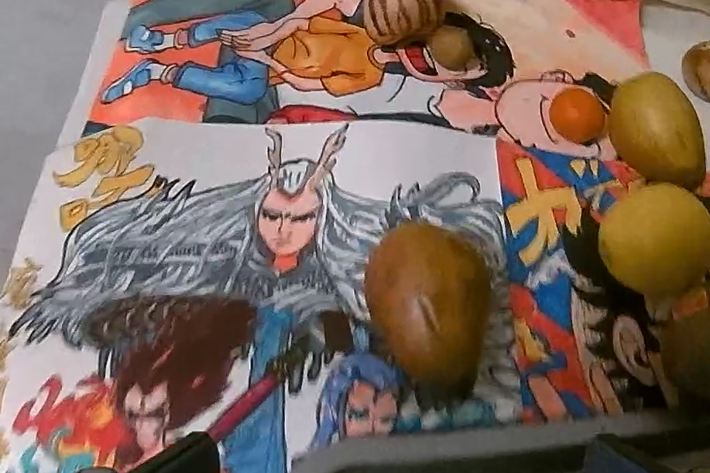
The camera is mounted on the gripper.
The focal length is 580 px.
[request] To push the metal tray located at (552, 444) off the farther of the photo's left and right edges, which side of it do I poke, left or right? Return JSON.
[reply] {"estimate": "right"}
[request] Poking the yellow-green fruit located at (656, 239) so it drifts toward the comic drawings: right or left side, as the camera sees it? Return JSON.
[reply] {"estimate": "right"}
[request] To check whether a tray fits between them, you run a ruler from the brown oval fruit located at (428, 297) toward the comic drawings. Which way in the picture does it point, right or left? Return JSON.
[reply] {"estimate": "left"}
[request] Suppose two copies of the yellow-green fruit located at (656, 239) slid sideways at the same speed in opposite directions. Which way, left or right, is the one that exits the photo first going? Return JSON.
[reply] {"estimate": "right"}
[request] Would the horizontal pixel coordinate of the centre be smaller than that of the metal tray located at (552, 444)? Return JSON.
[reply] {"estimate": "yes"}
